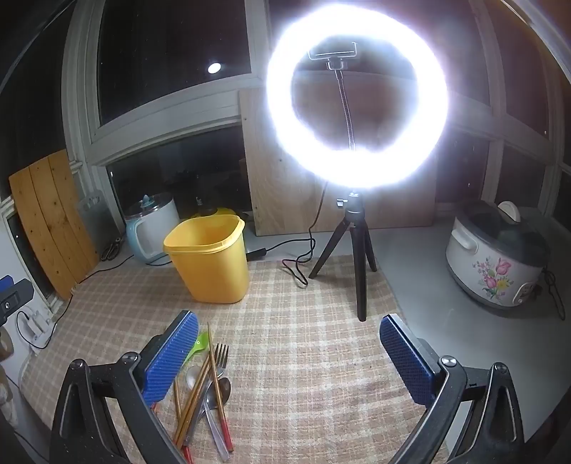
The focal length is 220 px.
Input: Find which of the spot at pixel <202, 257> and the spot at pixel <116, 205> lies farther from the camera.
Output: the spot at pixel <116, 205>
Input: Find which of the spot at pixel <332, 106> and the spot at pixel <232, 330> lies farther from the camera.
Output: the spot at pixel <332, 106>
Input: Find which of the spot at pixel <198, 200> and the spot at pixel <424, 125> lies farther from the camera.
Output: the spot at pixel <198, 200>
Input: Under 20 centimeters from the camera, the spot at pixel <237, 70>? (yes/no)
Output: no
Input: I'm wondering how far the spot at pixel <332, 106> is from the spot at pixel <116, 205>. [centimeters]
Output: 85.1 centimeters
